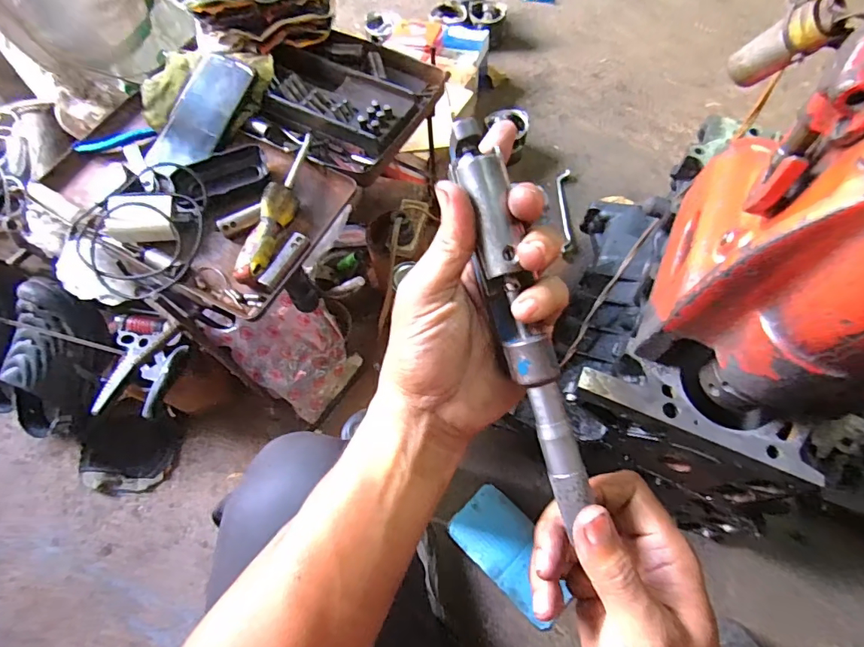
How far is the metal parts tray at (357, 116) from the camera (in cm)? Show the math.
Edge pixels: (274, 52), (433, 115)
Physical size across the line of sight ≈ 21.9 cm
Size in the image = √((433 - 274)² + (115 - 52)²) = 171 px
Focal length ≈ 470 px
Depth = focal length × physical size / size in the image = 470 × 21.9 / 171 = 60.2 cm
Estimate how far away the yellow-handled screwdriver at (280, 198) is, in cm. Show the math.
Edge pixels: (310, 133), (258, 277)
Physical size across the line of sight ≈ 16.9 cm
Size in the image = √((310 - 258)² + (277 - 133)²) = 153 px
Depth = focal length × physical size / size in the image = 470 × 16.9 / 153 = 51.9 cm
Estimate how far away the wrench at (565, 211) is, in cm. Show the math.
Edge pixels: (563, 171), (567, 253)
Physical size across the line of sight ≈ 17.2 cm
Size in the image = √((567 - 563)² + (253 - 171)²) = 82 px
Depth = focal length × physical size / size in the image = 470 × 17.2 / 82 = 98.6 cm
